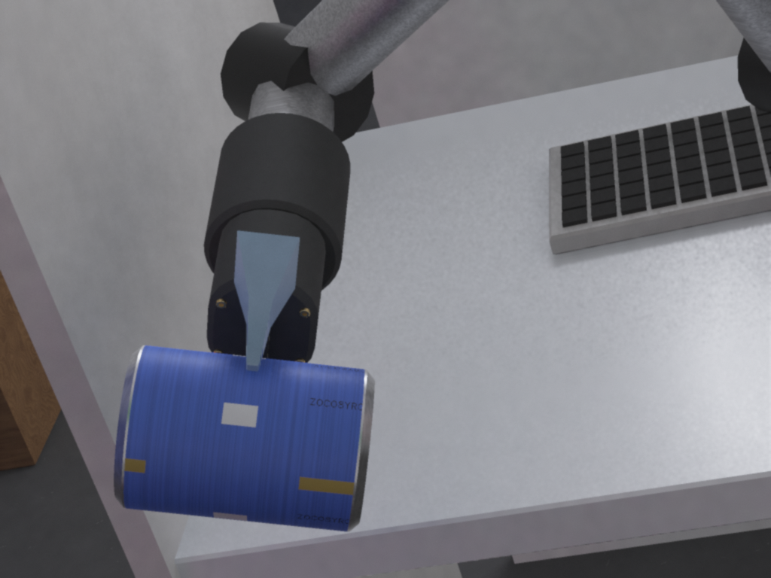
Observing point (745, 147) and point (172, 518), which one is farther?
point (745, 147)

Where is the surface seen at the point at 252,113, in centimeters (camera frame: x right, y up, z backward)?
(-7.2, 9.5, -99.0)

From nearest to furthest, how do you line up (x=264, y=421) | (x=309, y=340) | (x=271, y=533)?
1. (x=264, y=421)
2. (x=309, y=340)
3. (x=271, y=533)

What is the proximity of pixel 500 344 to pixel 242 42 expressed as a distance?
236mm

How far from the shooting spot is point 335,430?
2.616 feet

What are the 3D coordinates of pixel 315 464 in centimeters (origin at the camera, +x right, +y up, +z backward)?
(-3.0, -7.6, -79.6)

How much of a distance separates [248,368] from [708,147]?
49.0 centimetres

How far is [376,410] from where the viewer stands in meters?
1.07

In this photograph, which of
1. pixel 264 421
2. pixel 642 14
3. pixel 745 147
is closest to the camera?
pixel 264 421

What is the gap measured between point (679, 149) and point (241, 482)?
0.51 metres

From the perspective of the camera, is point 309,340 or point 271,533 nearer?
point 309,340

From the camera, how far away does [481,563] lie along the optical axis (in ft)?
6.59

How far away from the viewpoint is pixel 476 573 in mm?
1998

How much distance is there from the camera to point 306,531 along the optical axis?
98.4 cm

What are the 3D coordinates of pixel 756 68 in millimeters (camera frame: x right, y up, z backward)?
(203, 121, -1002)

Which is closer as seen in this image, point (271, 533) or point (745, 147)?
point (271, 533)

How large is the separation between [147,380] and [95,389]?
140 millimetres

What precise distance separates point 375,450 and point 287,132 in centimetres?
20.0

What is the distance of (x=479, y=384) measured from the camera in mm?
1061

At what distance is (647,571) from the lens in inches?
75.66

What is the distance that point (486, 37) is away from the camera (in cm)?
167.6

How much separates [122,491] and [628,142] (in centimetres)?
54.7

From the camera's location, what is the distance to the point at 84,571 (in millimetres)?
2205
